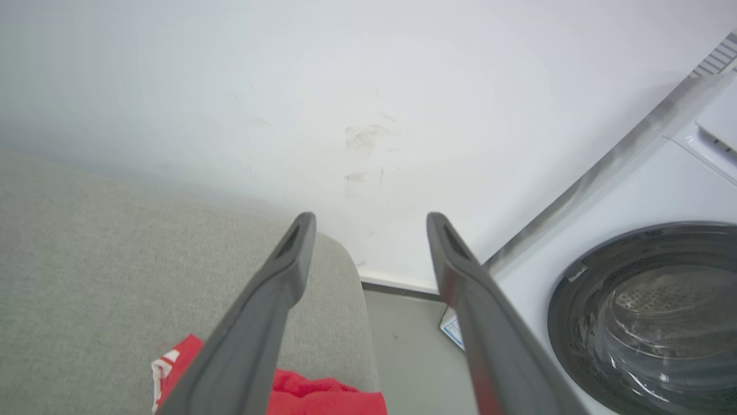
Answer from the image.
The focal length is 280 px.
- Is the surface at (284,65) set back farther from the camera than the surface at (314,156)? Write 1 for yes and 0 for no.
= 0
- What depth does the camera see the surface at (640,252) at (inches)?
= 23.8
- Checking: how far is the surface at (252,248) from my camera right now (inches)?
= 14.5
- Looking at this photo, what's the depth of the surface at (372,150) (inches)?
= 22.7
- Quick one: depth of the surface at (652,120) (inches)?
= 23.0
- I want to know how far the surface at (284,65) is from the surface at (314,156). Measure in inches.
= 6.8
- Can you estimate how far the surface at (252,248) is from the surface at (372,150) (inches)?
= 12.3
- Depth to the surface at (99,39), please. Measure in inches.
= 15.5
